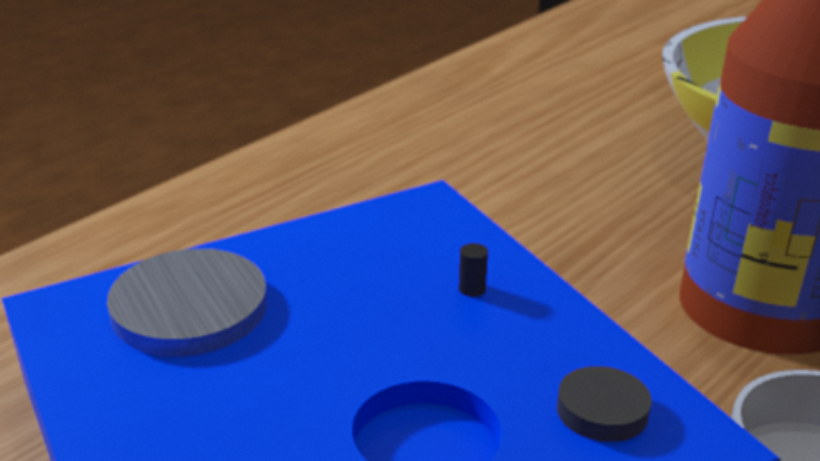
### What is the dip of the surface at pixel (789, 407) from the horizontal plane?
88°

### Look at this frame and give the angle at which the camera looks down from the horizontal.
31°

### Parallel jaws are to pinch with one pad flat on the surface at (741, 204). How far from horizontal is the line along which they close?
0°

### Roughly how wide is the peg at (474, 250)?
0.009 m

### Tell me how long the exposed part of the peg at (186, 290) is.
0.007 m

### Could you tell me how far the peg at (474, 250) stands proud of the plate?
0.015 m

